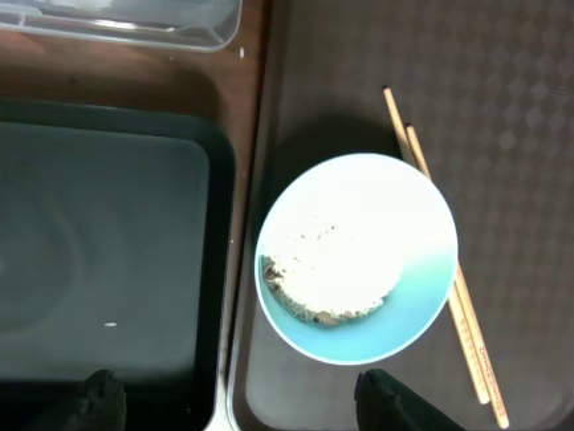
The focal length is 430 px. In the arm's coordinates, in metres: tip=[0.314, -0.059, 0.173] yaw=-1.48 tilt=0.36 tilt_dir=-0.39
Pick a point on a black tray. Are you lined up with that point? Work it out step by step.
Black tray: at (16, 226)
Where the gripper would land: (184, 254)
Offset right in the picture ≈ -0.099 m
Offset up in the picture ≈ 0.018 m
Picture right, in the arm's axes = (cos(yaw), sin(yaw)) = (cos(-1.48), sin(-1.48)) = (0.091, -0.996)
Picture up, in the arm's axes = (-sin(yaw), cos(yaw)) = (0.996, 0.091)
Move = offset right × picture right + offset up × picture up = -0.099 × (0.091, -0.996) + 0.018 × (0.996, 0.091) = (0.009, 0.100) m
Goal = tip + move = (0.314, -0.059) + (0.009, 0.100) = (0.323, 0.041) m
Distance to move = √(0.009² + 0.100²) = 0.100 m
Lined up (within 0.02 m)? 0.100 ≥ 0.02, so no
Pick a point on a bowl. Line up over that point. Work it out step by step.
Bowl: at (370, 184)
Where the gripper would land: (184, 254)
Offset right in the picture ≈ 0.107 m
Offset up in the picture ≈ 0.044 m
Picture right, in the arm's axes = (cos(yaw), sin(yaw)) = (cos(-1.48), sin(-1.48)) = (0.091, -0.996)
Picture up, in the arm's axes = (-sin(yaw), cos(yaw)) = (0.996, 0.091)
Move = offset right × picture right + offset up × picture up = 0.107 × (0.091, -0.996) + 0.044 × (0.996, 0.091) = (0.054, -0.103) m
Goal = tip + move = (0.314, -0.059) + (0.054, -0.103) = (0.368, -0.162) m
Distance to move = √(0.054² + (-0.103)²) = 0.116 m
Already lined up (within 0.02 m)? 0.116 ≥ 0.02, so no
